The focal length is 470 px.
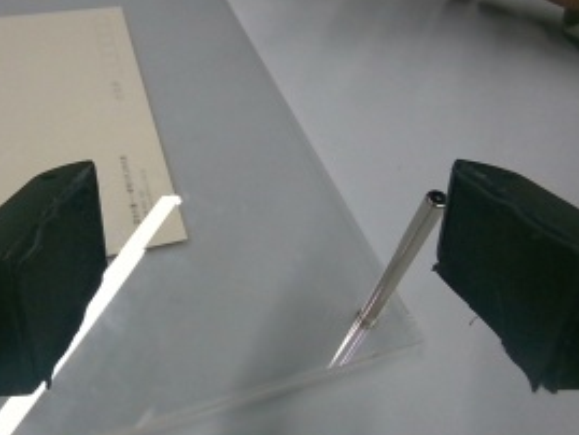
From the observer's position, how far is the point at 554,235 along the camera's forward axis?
7.8 cm

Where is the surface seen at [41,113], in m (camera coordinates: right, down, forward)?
(-0.121, -0.051, 0.217)

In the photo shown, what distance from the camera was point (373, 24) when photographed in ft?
1.038

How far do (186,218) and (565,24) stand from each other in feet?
0.977

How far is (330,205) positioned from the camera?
0.686 ft

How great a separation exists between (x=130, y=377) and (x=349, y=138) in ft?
0.500

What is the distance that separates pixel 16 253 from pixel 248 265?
120mm

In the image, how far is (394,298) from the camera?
0.605 ft

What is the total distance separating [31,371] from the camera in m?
0.071

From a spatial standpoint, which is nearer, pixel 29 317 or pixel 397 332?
pixel 29 317

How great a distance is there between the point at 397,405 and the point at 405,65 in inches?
8.05

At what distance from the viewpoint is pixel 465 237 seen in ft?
0.320

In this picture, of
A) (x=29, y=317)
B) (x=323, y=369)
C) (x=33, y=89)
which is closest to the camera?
(x=29, y=317)

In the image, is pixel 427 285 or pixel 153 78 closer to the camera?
pixel 427 285

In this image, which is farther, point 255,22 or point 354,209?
point 255,22

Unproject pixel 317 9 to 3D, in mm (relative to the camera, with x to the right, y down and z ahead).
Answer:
(19, -142, 319)

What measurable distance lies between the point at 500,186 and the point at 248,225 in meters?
0.118

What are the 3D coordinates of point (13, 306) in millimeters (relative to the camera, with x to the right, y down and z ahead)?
(-41, 13, 66)

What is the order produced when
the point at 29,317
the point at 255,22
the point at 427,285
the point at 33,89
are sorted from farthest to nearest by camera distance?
the point at 255,22, the point at 33,89, the point at 427,285, the point at 29,317

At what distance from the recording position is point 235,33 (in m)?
0.285

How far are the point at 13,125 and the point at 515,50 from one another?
30.6cm

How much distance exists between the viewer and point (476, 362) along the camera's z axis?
0.567 feet

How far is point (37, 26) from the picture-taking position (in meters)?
0.262
